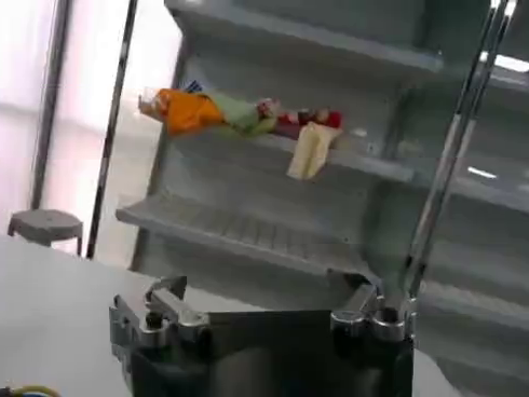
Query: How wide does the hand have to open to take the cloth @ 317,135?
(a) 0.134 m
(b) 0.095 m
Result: b
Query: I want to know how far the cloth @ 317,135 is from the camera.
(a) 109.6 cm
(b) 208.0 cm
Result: a
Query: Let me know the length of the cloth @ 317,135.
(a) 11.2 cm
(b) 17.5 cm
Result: b
